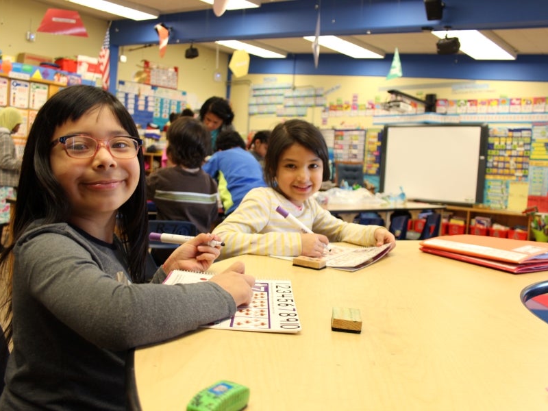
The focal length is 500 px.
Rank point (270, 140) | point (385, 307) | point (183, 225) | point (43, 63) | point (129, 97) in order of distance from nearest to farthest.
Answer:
1. point (385, 307)
2. point (270, 140)
3. point (183, 225)
4. point (43, 63)
5. point (129, 97)

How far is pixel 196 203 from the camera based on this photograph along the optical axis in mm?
2837

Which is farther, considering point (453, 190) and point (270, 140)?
point (453, 190)

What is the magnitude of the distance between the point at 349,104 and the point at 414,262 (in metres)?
7.29

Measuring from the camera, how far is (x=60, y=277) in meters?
0.73

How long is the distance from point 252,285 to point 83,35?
4.75 metres

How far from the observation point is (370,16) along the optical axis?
5.58m

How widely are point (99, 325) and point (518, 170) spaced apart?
7.40 m

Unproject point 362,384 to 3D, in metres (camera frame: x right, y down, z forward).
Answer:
(0.11, 0.23, 0.64)

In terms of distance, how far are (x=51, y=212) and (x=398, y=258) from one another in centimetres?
104

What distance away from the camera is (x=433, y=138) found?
7.61 meters

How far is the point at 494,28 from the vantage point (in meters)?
4.99

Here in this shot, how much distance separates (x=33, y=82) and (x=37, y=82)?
0.15 feet

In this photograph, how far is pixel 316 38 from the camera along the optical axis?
4.39 m

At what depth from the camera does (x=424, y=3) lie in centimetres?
500

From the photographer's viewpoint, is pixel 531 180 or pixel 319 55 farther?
pixel 319 55

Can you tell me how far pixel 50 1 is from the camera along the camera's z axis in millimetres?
6923

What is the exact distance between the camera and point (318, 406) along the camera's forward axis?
0.58 meters

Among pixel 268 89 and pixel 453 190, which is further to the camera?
pixel 268 89

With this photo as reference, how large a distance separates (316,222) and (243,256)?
625mm

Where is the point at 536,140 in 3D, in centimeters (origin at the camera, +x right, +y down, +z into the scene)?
(360, -90, 697)

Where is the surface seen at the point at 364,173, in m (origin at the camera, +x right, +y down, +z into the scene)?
(1.50, -0.53, 8.38)

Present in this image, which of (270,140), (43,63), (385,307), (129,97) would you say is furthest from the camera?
(129,97)
